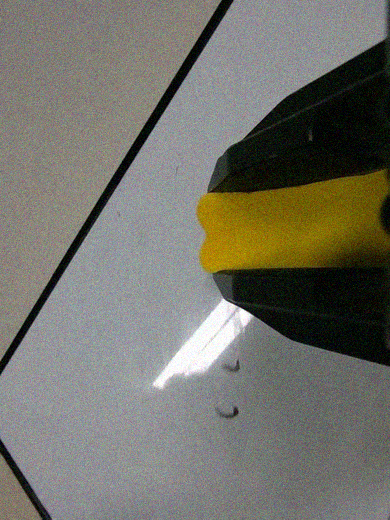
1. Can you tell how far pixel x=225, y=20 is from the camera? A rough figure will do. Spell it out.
thirteen centimetres
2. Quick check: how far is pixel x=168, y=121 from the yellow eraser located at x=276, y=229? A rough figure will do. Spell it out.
eight centimetres
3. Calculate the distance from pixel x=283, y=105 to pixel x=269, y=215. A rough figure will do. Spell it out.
three centimetres
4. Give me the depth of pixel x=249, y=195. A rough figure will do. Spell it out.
nine centimetres
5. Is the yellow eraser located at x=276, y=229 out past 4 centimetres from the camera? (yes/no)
yes
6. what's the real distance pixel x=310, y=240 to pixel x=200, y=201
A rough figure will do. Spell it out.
four centimetres
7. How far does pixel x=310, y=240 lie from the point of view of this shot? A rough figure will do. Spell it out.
eight centimetres
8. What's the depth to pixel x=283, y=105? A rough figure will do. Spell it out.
seven centimetres
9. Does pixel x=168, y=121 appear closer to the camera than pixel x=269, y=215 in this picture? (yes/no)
no
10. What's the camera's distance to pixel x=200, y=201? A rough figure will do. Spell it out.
ten centimetres
